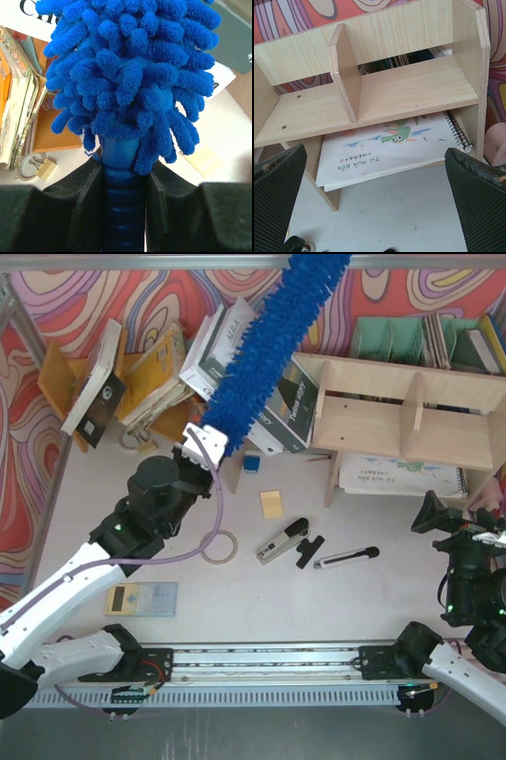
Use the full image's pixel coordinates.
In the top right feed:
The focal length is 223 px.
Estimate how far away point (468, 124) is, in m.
0.41
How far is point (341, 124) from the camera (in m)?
0.35
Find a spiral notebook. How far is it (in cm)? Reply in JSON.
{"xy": [389, 147], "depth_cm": 43.9}
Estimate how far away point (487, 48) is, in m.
0.27
